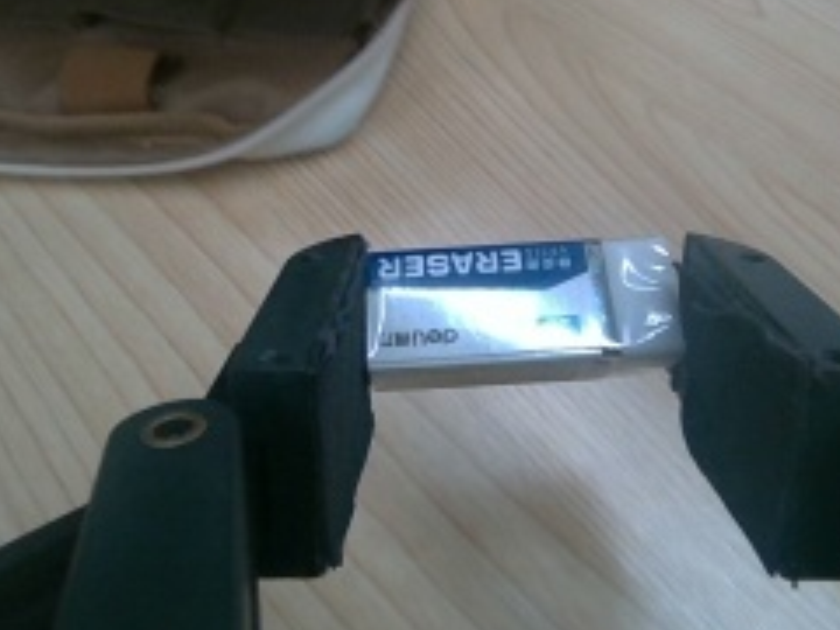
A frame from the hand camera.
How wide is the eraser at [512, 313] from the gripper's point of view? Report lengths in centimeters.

1.7 cm.

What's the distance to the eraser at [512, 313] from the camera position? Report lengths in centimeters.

9.0 cm.

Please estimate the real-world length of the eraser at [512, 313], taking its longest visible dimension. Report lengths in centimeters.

3.7 cm.

